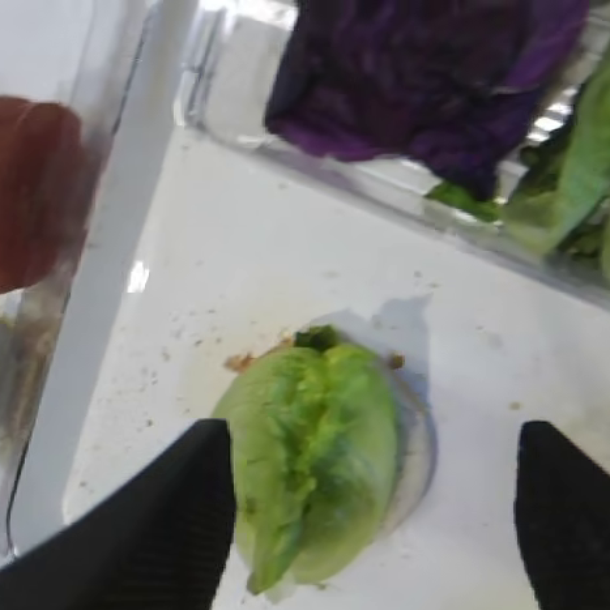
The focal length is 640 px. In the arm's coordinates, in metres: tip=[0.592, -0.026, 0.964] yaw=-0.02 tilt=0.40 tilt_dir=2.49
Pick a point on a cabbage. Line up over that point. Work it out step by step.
Cabbage: pixel (310, 414)
Where the gripper would land: (488, 330)
Gap right in the picture ≈ -0.059 m
Gap up in the picture ≈ -0.028 m
Picture right, in the arm's axes = (cos(yaw), sin(yaw)) = (cos(-0.02), sin(-0.02)) = (1.000, -0.020)
Picture up, in the arm's axes = (-sin(yaw), cos(yaw)) = (0.020, 1.000)
Move = gap right * picture right + gap up * picture up = -0.059 * (1.000, -0.020) + (-0.028) * (0.020, 1.000) = (-0.060, -0.027) m
Target = tip + move = (0.592, -0.026) + (-0.060, -0.027) = (0.532, -0.053) m
Length of the move = sqrt((-0.060)^2 + (-0.027)^2) = 0.066 m
Lined up already (within 0.02 m)? 0.066 >= 0.02, so no
